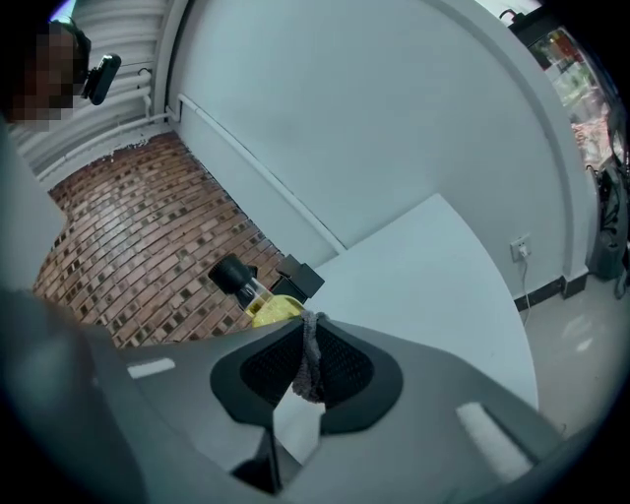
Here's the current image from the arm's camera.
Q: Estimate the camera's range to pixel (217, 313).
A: ~60.3 cm
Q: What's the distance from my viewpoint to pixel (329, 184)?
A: ~52.4 cm
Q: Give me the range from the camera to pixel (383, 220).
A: ~49.7 cm
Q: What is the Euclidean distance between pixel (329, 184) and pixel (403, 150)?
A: ~27.2 cm
